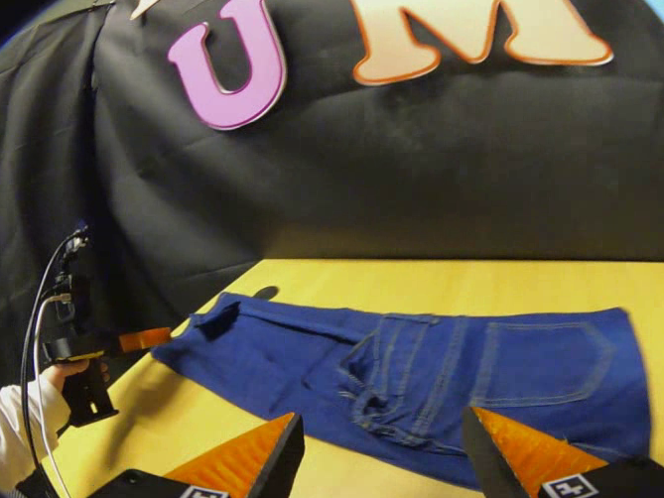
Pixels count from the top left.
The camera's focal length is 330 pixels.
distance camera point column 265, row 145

Depth: 0.556m.

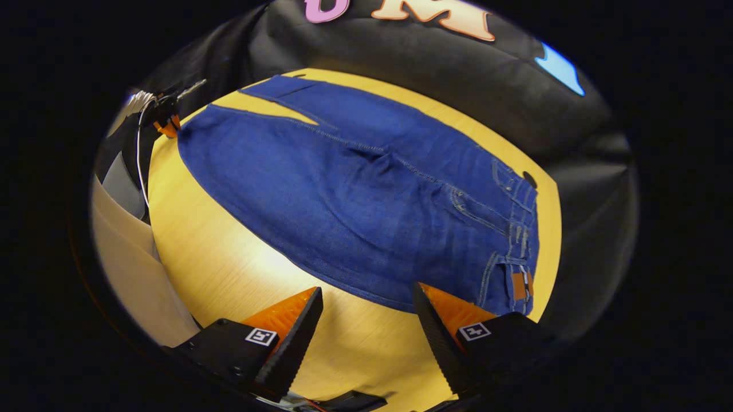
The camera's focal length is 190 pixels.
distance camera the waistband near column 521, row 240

Depth: 0.200m.

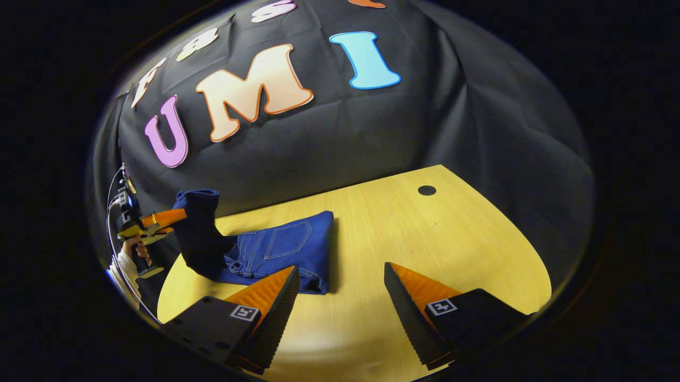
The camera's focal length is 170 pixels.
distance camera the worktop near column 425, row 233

Depth: 0.349m.

